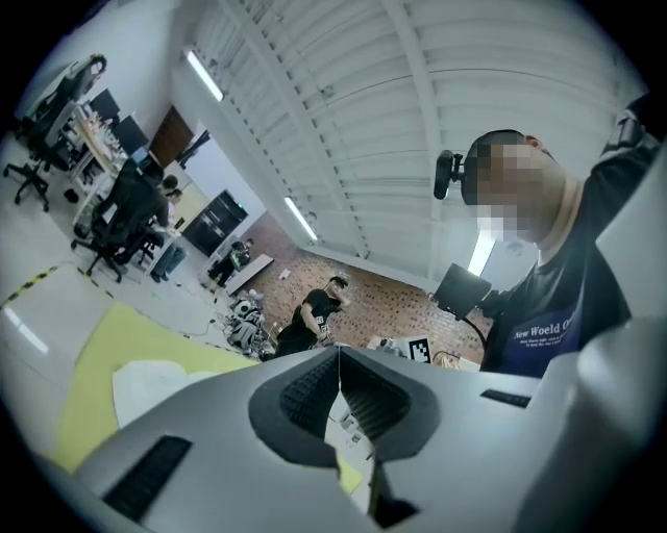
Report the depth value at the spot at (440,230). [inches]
It's about 72.8 in away.
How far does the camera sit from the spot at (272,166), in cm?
The spot at (272,166) sits about 292.8 cm away.
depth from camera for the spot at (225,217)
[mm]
6869 mm or so.
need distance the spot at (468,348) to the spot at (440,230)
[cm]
Somewhere around 176.3 cm.
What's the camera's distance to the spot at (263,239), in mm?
The spot at (263,239) sits about 6387 mm away.
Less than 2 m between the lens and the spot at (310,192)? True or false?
false
